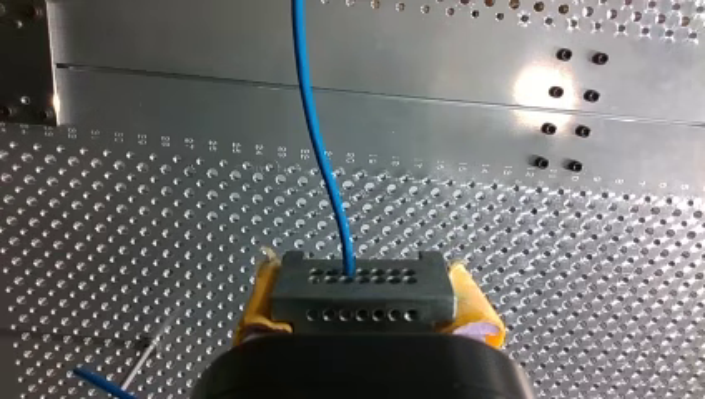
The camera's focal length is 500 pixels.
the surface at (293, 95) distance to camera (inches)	16.6
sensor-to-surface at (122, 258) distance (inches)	18.3
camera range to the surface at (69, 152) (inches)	17.1
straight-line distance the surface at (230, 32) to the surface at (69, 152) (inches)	6.9
